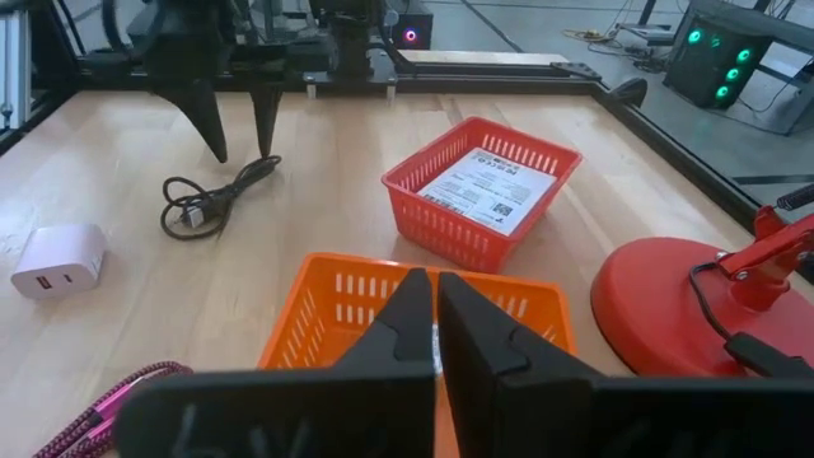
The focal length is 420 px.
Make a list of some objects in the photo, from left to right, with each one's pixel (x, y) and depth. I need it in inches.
- white power adapter: [55, 261], 10.7 in
- black USB cable: [206, 211], 13.7 in
- orange plastic basket: [333, 299], 10.5 in
- red plastic basket: [468, 244], 12.2 in
- white paper label packet: [490, 190], 14.2 in
- red desk lamp: [665, 305], 11.2 in

